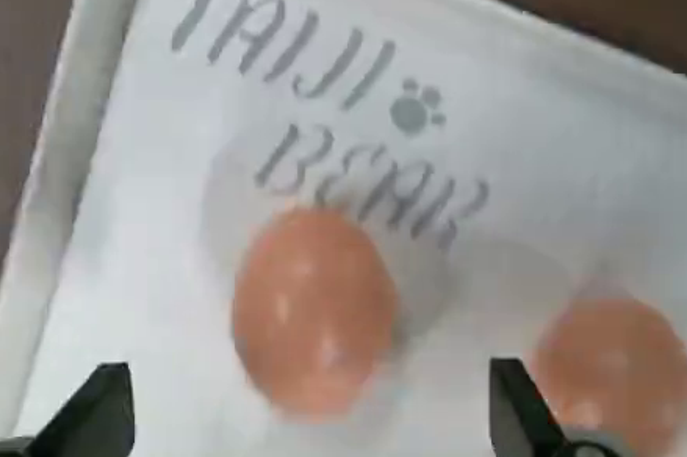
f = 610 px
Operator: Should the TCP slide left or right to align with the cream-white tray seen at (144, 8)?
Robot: left
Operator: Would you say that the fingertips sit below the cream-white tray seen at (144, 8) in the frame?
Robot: yes
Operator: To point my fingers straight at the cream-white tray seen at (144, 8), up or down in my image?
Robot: up
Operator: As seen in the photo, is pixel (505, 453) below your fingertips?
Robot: yes
